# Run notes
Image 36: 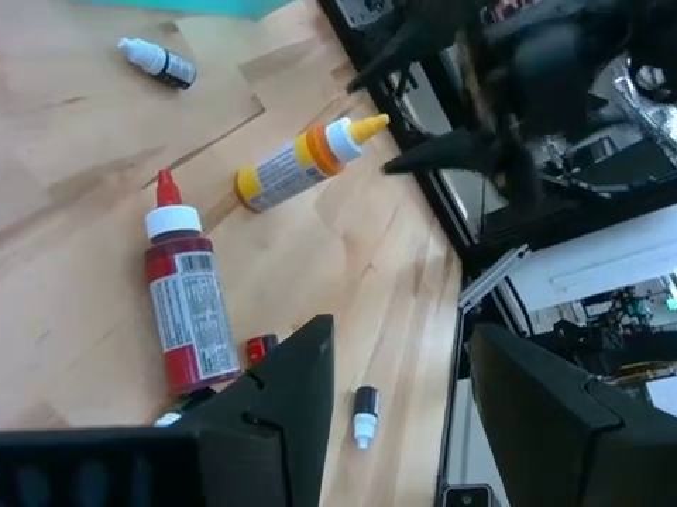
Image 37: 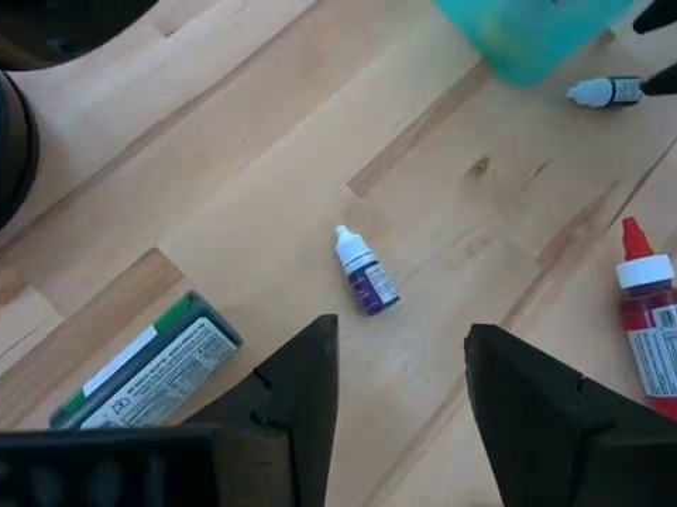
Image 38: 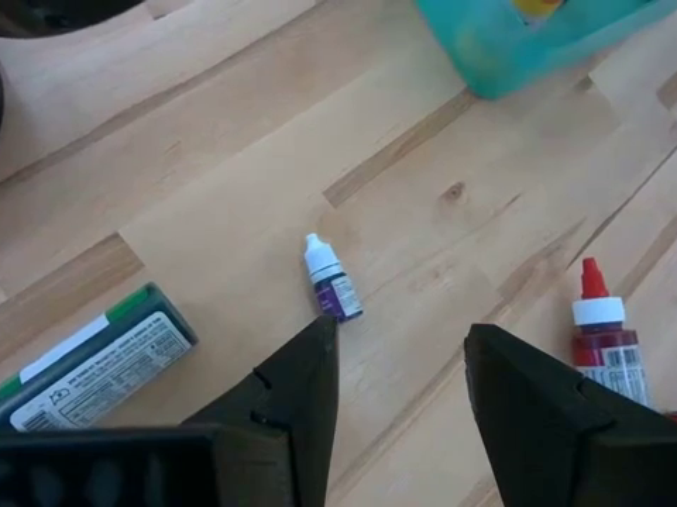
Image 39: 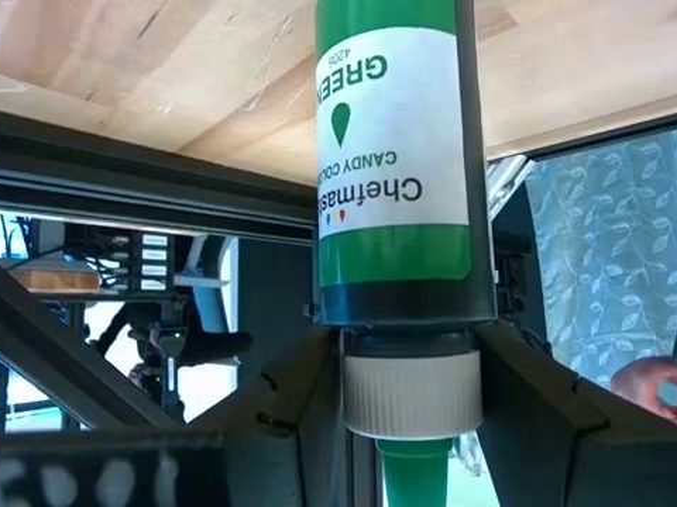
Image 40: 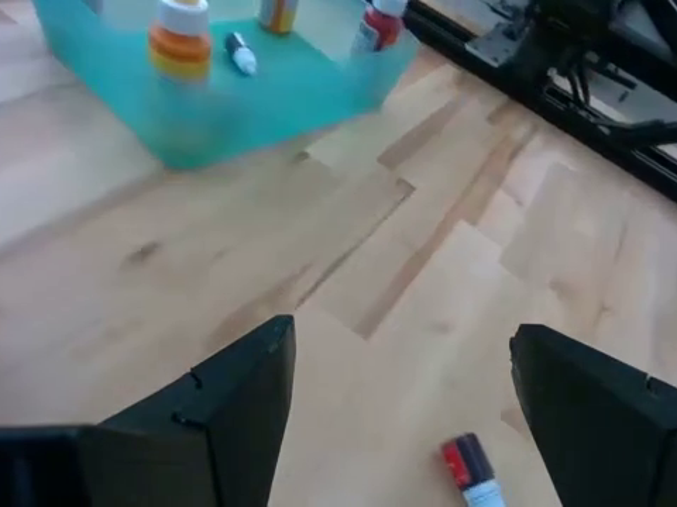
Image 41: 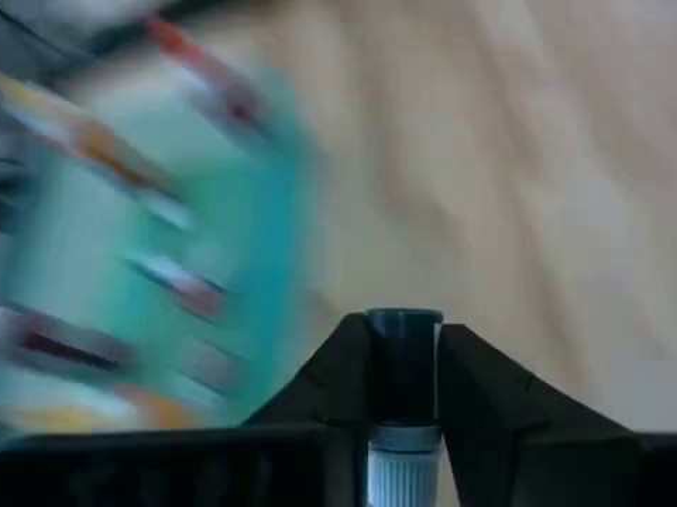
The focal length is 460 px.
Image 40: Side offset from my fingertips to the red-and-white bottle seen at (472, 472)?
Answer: right 1.6 inches
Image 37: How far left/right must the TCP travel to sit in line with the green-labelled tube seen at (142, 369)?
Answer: left 4.0 inches
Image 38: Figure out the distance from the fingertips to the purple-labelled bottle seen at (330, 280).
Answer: approx. 4.7 inches
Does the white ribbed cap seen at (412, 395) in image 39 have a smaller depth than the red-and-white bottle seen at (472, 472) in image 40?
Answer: yes
